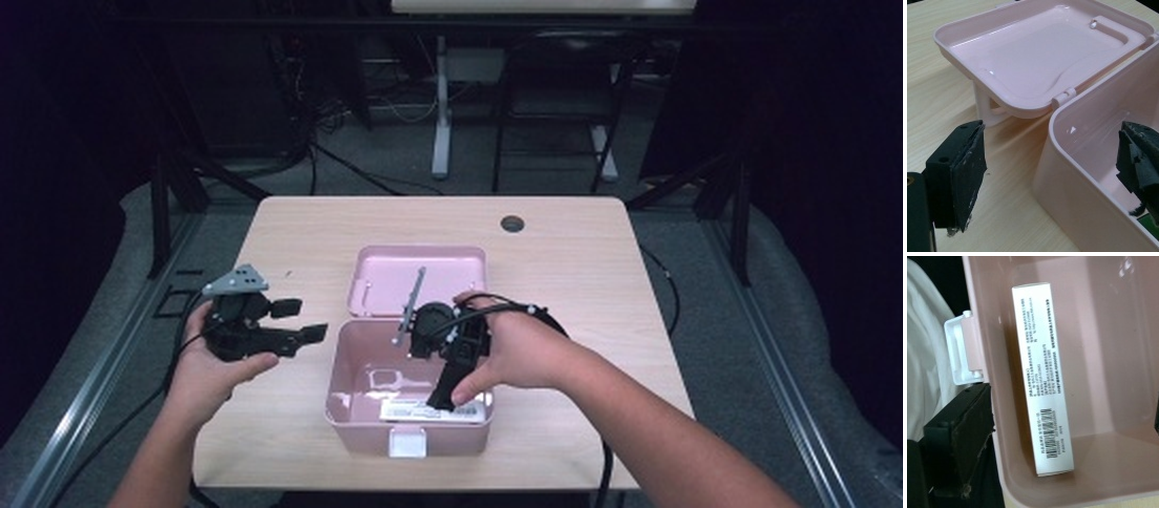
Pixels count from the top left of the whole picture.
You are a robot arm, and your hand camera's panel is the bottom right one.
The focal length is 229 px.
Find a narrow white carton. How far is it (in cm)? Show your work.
Pixel: (1041, 377)
Endpoints: (1030, 284), (1056, 474)
Size in pixels = √((1056 − 1030)² + (474 − 284)²) = 192 px
Real size ≈ 14.1 cm
Distance from the camera = focal length × real size ÷ size in pixels = 229 × 14.1 ÷ 192 = 16.8 cm
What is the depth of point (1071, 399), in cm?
26.2
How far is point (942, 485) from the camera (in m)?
0.066
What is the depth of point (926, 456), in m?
0.064
